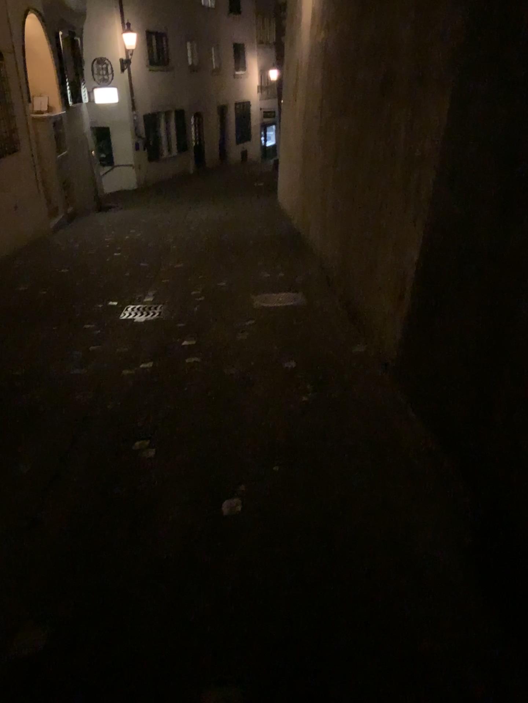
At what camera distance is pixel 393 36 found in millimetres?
3279

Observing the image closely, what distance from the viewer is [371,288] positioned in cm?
394

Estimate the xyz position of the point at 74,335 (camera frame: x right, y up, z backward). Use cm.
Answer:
(-149, 7, -460)

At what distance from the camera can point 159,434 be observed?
2.98m

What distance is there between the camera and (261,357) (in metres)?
3.98

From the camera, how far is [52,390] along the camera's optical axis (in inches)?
141

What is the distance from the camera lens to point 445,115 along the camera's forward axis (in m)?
2.36

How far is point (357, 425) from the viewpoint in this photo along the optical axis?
2.92m

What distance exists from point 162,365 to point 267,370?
2.41 feet

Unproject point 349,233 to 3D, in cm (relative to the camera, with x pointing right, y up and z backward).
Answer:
(69, 89, -468)

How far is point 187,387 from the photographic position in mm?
3545

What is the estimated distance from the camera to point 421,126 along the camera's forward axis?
2.79 metres

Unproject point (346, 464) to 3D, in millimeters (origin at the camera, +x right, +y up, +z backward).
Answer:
(370, -533, -2576)

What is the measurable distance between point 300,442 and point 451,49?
1.81m
